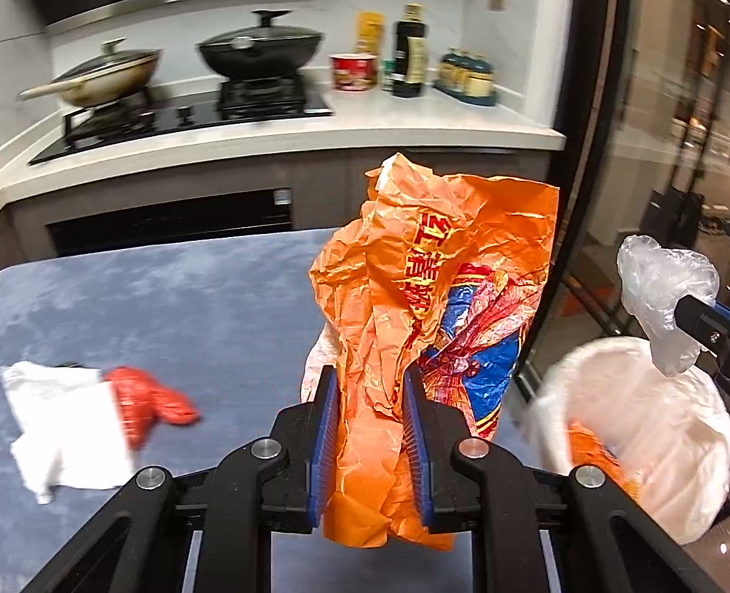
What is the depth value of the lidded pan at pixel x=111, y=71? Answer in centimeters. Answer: 63.9
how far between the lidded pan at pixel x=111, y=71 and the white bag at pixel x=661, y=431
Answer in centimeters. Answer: 122.0
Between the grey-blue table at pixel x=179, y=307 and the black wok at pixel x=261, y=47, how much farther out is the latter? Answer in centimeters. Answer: 29.3
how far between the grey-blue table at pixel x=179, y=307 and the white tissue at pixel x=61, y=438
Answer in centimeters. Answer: 20.3
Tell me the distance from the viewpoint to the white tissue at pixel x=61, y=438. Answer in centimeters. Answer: 22.2
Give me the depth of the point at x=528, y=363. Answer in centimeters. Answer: 116.8
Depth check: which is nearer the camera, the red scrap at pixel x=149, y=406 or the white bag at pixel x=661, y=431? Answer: red scrap
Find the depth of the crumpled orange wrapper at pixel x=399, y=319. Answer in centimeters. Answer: 12.4
